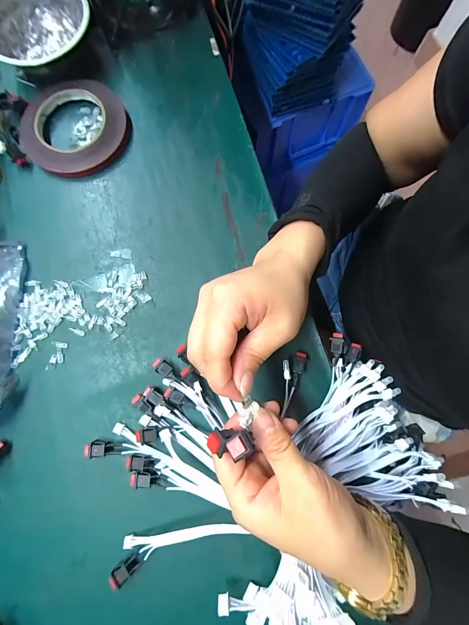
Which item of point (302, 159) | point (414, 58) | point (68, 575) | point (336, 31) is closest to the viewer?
point (68, 575)

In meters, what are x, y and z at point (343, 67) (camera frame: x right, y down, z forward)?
(0.261, -0.586, 0.657)

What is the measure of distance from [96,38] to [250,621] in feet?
2.039

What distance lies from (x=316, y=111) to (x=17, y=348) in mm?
834

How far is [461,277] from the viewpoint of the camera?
0.179 meters

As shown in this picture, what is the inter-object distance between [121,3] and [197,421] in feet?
1.606

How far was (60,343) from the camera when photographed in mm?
279

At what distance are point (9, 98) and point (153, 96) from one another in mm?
166

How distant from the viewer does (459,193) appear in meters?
0.174

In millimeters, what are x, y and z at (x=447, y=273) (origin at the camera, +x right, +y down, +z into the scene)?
(143, -26, 184)

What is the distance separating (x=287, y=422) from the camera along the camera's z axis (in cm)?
20.5

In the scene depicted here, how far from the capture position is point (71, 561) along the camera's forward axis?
0.791ft

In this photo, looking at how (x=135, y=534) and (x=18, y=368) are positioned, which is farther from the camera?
(x=18, y=368)

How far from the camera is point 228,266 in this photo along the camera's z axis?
292 mm

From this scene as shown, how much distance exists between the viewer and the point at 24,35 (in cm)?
35.0

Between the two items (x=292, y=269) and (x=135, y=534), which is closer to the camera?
(x=292, y=269)

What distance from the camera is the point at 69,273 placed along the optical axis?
0.295m

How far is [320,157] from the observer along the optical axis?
0.885 metres

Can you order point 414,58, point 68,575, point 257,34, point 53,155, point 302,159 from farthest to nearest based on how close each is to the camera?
1. point 414,58
2. point 302,159
3. point 257,34
4. point 53,155
5. point 68,575

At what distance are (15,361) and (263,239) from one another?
0.932 feet

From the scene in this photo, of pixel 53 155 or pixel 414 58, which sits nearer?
pixel 53 155

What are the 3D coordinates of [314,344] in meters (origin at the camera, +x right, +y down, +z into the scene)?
(0.081, 0.033, 0.279)

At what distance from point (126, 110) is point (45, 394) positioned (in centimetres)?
33.5
